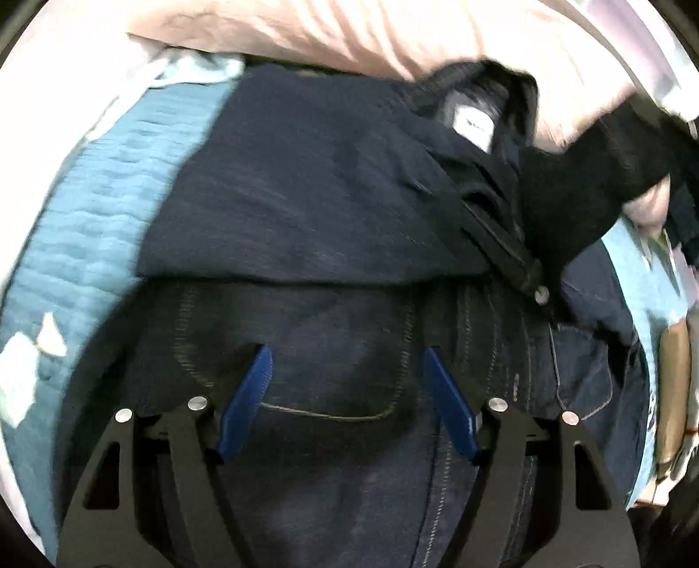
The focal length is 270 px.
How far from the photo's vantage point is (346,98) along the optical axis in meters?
0.172

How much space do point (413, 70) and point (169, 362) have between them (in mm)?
327

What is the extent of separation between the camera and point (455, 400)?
0.079 meters

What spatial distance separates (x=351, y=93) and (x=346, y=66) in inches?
4.05

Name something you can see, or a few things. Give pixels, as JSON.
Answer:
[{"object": "pink pillow", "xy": [347, 25]}, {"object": "back pocket", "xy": [302, 349]}, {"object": "teal quilt", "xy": [94, 193]}, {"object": "white label", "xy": [473, 126]}, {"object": "dark jeans", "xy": [302, 206]}]

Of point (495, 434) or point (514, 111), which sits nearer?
point (495, 434)

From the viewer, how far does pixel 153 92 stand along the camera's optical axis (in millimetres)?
215

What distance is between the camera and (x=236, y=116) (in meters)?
0.140

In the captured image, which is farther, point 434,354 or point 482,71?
point 482,71

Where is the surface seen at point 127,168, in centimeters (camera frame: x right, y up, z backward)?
(-20.7, 10.7, -17.3)

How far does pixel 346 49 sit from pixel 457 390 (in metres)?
0.306

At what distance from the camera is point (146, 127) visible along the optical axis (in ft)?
0.638

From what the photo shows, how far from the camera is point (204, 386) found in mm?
111

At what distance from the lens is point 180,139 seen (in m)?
0.197

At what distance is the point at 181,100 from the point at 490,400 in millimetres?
376

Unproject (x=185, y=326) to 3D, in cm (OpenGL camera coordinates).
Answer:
(-8.4, -2.2, -12.1)

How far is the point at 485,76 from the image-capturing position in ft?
0.668

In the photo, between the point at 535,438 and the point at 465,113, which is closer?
the point at 535,438
